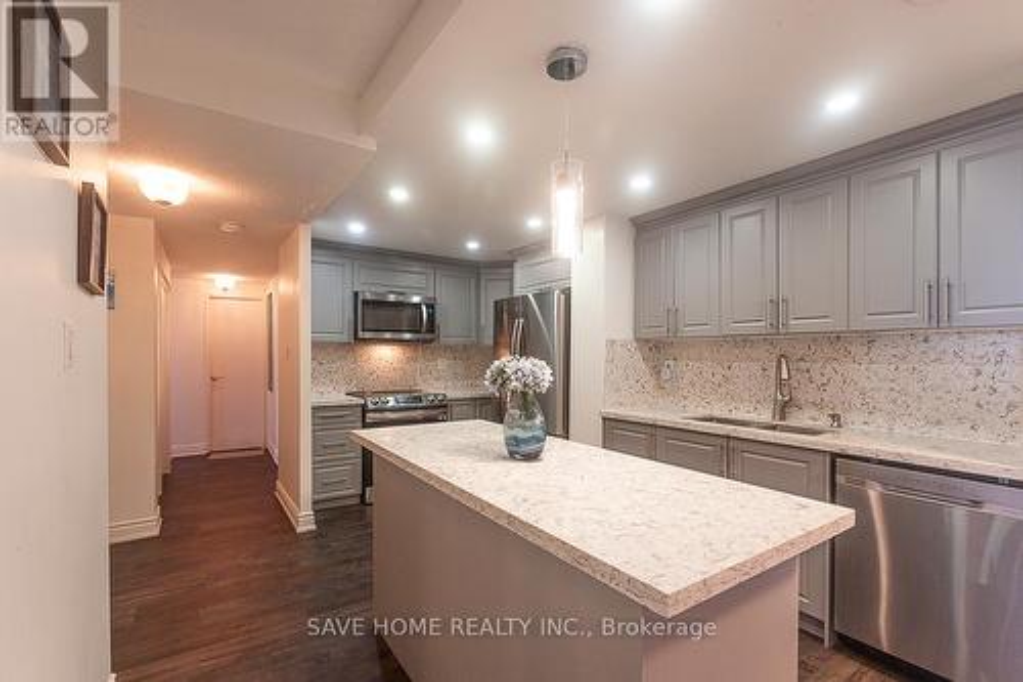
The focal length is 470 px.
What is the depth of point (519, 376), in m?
1.718
